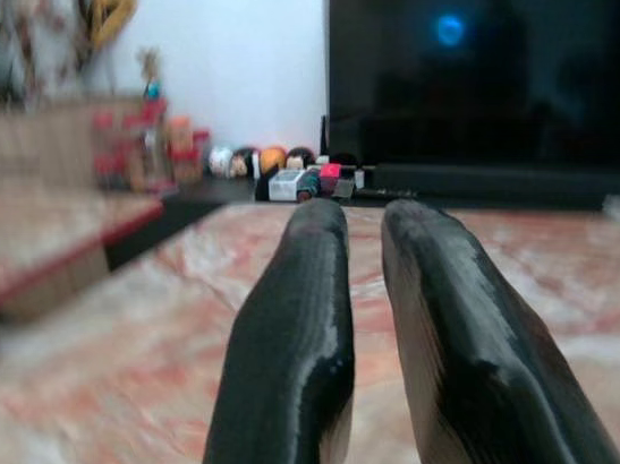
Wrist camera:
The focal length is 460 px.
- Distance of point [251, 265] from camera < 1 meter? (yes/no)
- yes
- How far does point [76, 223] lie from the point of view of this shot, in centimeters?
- 86.9 centimeters
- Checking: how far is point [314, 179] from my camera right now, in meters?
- 1.514 meters
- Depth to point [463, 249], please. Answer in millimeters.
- 75 millimeters
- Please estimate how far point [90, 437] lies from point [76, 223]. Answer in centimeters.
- 61.5 centimeters
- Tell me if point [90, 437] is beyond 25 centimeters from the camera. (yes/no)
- yes
